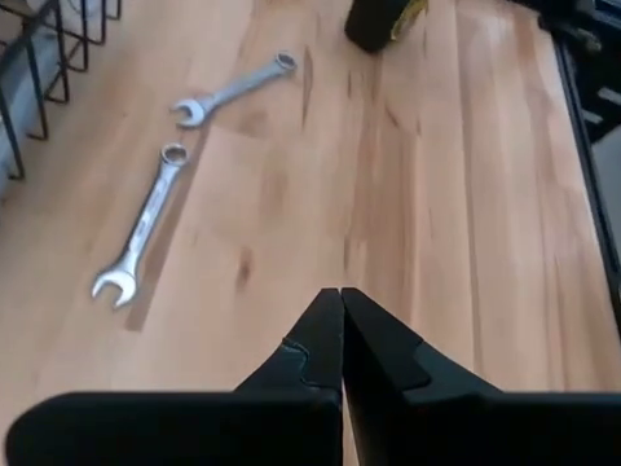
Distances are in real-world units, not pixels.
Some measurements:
The straight-line distance between the spot at (219, 158) and the spot at (268, 317) is 12.5 centimetres.
Depth comparison of the spot at (559, 276) and the spot at (268, 317): the farther is the spot at (559, 276).
From the spot at (196, 39) to the spot at (604, 329) it is 42.2 centimetres.
From where the picture was taken, the spot at (516, 149) is about 41.7 centimetres away.
The estimated distance from the spot at (516, 149) to the spot at (263, 201) is 27.1 centimetres.
